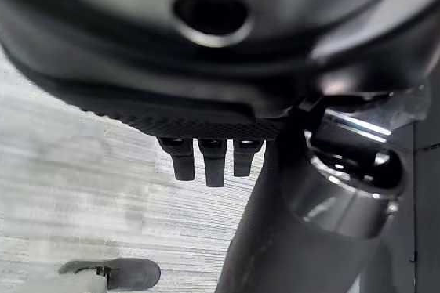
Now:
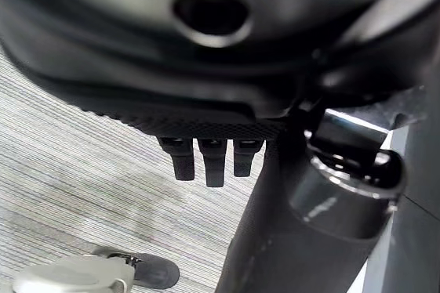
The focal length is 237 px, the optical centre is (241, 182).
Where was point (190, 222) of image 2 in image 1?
[159, 213]
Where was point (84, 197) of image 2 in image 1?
[32, 218]
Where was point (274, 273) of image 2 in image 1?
on the gripper
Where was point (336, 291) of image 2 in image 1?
on the gripper
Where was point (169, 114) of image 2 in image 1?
on the gripper
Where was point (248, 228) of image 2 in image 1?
on the gripper
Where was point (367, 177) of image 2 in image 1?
on the gripper
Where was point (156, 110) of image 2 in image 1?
on the gripper
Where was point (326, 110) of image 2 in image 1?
on the gripper
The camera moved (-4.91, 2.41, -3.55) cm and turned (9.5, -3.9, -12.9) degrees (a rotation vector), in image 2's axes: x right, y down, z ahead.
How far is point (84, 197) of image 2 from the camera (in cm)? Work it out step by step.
Same point in image 1: (32, 218)
Lens distortion: small
Corrected for the turn = (32, 218) rotated by (-9.5, 3.9, 12.9) degrees = (48, 211)
Shift in x = 48 - 84 = -36 px
Pixels from centre = 48 - 241 = -193 px
Depth = (focal length * move right - pixels from centre * move ahead) / shift = (237 * (-4.91) - (-193) * (-3.55)) / (-36) = (-1163.67 - 685.15) / (-36) = -1848.82 / (-36) = 51.4 cm
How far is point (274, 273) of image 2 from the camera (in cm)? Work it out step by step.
Same point in image 1: it moves with the camera, so can't triangulate
Depth by eye: about 6.9 cm
